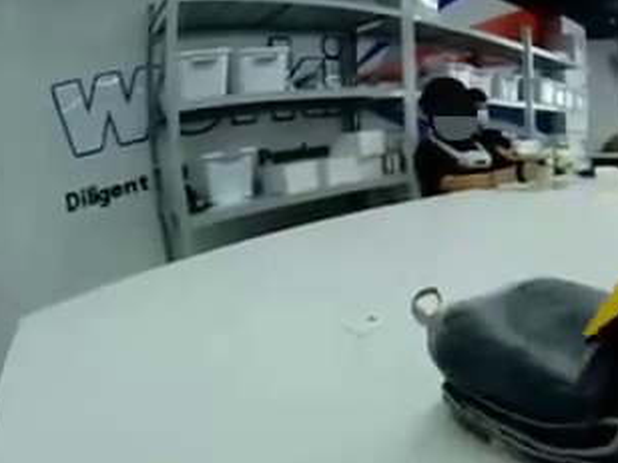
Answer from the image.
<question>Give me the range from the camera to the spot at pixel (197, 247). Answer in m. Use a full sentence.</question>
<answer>The range from the camera to the spot at pixel (197, 247) is 2.609 m.</answer>
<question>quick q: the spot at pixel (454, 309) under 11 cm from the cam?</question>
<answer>no</answer>
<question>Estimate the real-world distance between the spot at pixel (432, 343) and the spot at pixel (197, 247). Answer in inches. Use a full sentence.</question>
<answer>In the real scene, the spot at pixel (432, 343) and the spot at pixel (197, 247) are separated by 97.2 in, point to point.</answer>
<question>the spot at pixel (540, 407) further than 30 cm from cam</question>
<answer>no</answer>
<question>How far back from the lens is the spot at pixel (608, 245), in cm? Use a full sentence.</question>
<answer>The depth of the spot at pixel (608, 245) is 61.8 cm.</answer>
